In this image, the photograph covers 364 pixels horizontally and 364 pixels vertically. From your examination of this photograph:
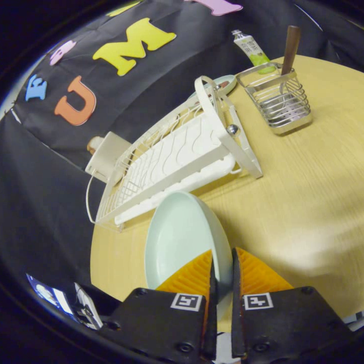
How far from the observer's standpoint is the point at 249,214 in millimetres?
183

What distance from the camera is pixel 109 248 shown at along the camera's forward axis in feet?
1.478

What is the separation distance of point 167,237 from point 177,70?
75.3 cm

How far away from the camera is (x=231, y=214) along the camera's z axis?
0.202 metres

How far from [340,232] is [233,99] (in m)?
0.451

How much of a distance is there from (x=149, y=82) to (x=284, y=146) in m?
0.725

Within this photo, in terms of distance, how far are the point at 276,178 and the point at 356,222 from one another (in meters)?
0.120

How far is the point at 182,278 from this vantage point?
0.088 m

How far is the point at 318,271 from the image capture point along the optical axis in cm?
8.7

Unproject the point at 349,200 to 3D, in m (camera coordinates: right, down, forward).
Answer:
(0.166, 0.021, 0.097)

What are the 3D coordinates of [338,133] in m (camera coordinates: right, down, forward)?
(0.209, -0.084, 0.135)

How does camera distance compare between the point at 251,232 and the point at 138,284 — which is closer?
the point at 251,232

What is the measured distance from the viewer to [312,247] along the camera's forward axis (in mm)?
106

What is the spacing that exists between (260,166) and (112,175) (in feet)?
1.334

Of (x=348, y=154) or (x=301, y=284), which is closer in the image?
(x=301, y=284)

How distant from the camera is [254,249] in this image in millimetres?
152

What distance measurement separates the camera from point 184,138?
1.293 feet

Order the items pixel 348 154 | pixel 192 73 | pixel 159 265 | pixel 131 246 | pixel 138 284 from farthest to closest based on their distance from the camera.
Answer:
pixel 192 73 > pixel 131 246 > pixel 138 284 > pixel 159 265 > pixel 348 154

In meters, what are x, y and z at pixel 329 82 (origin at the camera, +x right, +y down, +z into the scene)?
(0.296, -0.267, 0.174)

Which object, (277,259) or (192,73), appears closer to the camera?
(277,259)

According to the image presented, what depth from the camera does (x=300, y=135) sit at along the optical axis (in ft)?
0.606

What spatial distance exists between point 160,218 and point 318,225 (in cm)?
21.8

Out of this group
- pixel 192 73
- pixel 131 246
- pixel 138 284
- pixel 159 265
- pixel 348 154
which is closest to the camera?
pixel 348 154
